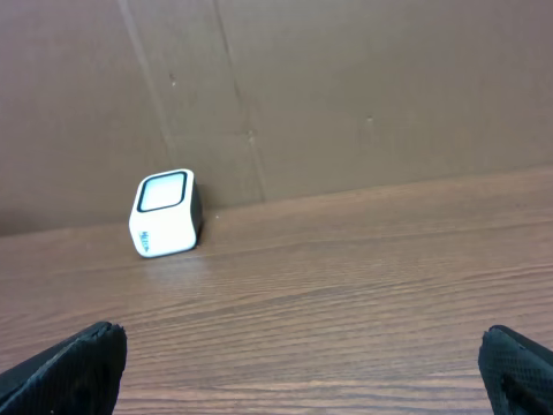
**Question:** Estimate how far from the lens point <449, 257> is. Give it in mm. Answer in a sentence.
**Answer:** The photo places point <449, 257> at a depth of 406 millimetres.

**Question:** Estimate how far from the lens point <519, 375> is. Give it in mm. Answer in a sentence.
**Answer:** The photo places point <519, 375> at a depth of 74 millimetres.

**Question:** Estimate how far from the lens point <543, 392> is. Give it in mm. Answer in a sentence.
**Answer:** The photo places point <543, 392> at a depth of 67 millimetres.

**Question:** Estimate how far from the lens point <106, 229> is. Give it in mm. Answer in a sentence.
**Answer:** The photo places point <106, 229> at a depth of 699 millimetres.

**Question:** Estimate how far from the lens point <55, 103> is. Give it in mm. Answer in a sentence.
**Answer:** The photo places point <55, 103> at a depth of 651 millimetres.

**Question:** Estimate how far from the lens point <35, 314> is. Give it in mm. Answer in a sentence.
**Answer:** The photo places point <35, 314> at a depth of 495 millimetres.

**Question:** Give me the range from the camera to point <213, 277>. Give it in mm. Answer in a sentence.
**Answer:** Seen from the camera, point <213, 277> lies at a depth of 478 millimetres.

